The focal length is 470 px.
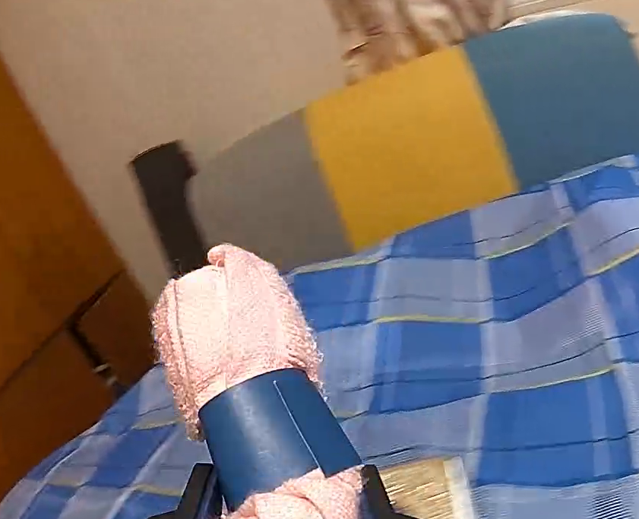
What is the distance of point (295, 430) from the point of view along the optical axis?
0.11 meters

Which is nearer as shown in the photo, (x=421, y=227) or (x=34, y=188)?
(x=421, y=227)

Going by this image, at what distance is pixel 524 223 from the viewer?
2.583 feet

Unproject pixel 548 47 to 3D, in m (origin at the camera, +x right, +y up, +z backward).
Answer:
(0.473, 0.461, -0.819)

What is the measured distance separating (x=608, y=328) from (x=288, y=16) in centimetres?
104.4

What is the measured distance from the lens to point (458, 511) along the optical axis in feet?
0.90

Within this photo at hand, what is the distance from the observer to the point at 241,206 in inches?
44.41

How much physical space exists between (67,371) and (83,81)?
36.62 inches

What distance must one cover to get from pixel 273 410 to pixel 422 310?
61.6 centimetres

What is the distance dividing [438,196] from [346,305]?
0.34 meters

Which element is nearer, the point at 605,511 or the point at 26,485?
the point at 605,511

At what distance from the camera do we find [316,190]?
3.423 feet

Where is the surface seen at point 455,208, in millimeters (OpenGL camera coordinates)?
(278, 111, -934)

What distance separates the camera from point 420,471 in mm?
318

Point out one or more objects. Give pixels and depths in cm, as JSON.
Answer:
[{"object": "pink yarn skein", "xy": [234, 321], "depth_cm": 12.3}]

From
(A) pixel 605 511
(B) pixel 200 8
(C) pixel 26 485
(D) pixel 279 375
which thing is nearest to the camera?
(D) pixel 279 375

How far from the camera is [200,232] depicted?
1202 millimetres

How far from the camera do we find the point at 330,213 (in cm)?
104.1
